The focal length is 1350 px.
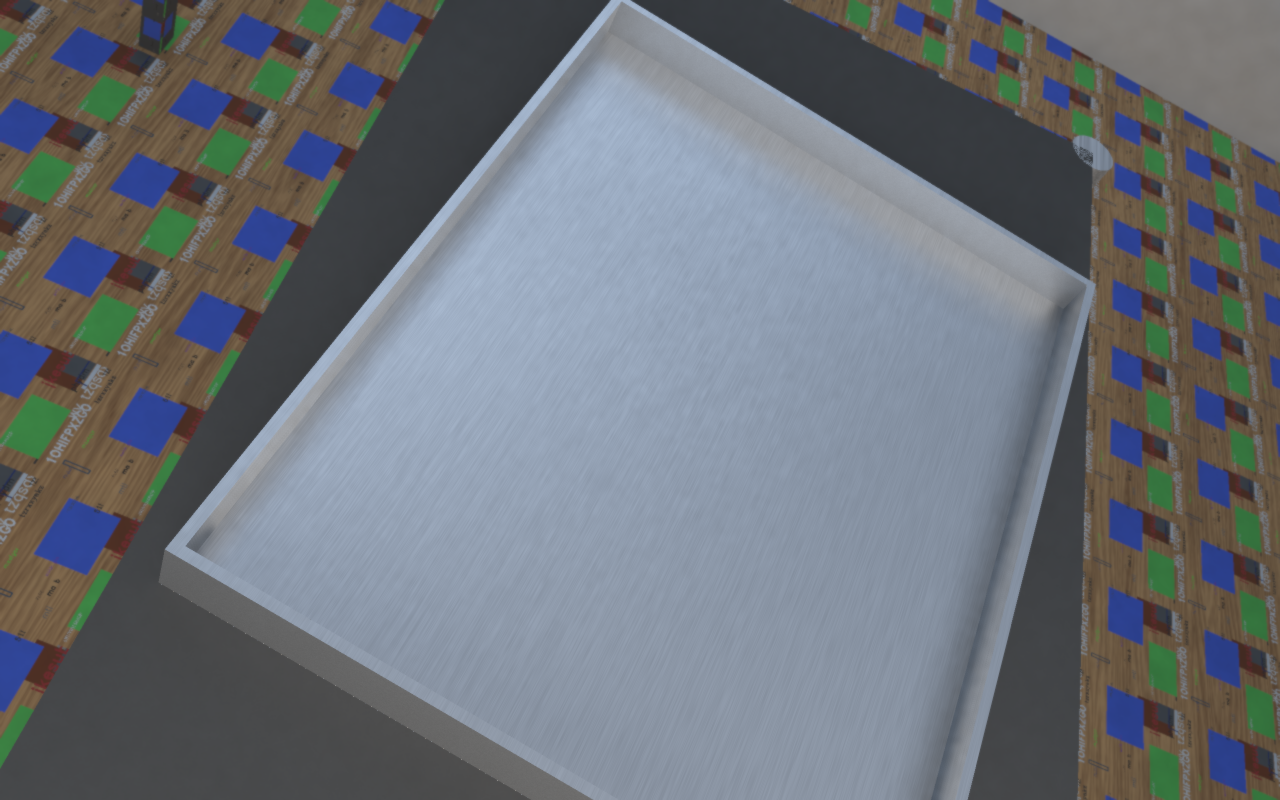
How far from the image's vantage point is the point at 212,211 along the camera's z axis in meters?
2.16

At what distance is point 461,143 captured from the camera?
1.577 ft

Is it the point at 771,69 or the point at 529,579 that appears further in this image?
the point at 771,69

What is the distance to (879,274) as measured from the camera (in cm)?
51.9

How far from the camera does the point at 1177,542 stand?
254.3 cm

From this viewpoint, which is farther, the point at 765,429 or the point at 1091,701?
the point at 1091,701

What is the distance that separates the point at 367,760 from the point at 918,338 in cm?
26.4

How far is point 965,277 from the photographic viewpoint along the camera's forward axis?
0.54m

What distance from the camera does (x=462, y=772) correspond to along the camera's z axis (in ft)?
1.16

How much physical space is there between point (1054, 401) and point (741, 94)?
17.1cm

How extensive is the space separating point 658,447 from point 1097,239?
109.09 inches

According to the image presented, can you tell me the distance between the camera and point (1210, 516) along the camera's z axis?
2617 mm

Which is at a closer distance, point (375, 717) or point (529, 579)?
point (375, 717)

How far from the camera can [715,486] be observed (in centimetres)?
43.3

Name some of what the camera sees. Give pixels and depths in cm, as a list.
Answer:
- tray (666,454): 43.3 cm

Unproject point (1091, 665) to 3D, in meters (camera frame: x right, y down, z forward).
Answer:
(0.770, 0.453, 2.298)

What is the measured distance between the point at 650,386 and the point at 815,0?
111.81 inches

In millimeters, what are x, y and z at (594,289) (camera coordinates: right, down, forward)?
(-16, -38, 461)
